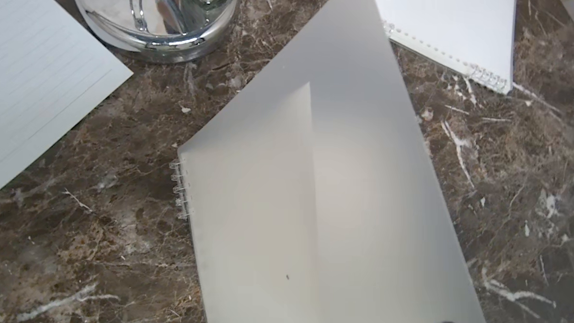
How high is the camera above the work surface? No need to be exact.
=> about 26 cm
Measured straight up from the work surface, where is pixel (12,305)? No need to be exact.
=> about 0 cm
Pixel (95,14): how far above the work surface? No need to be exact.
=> about 2 cm
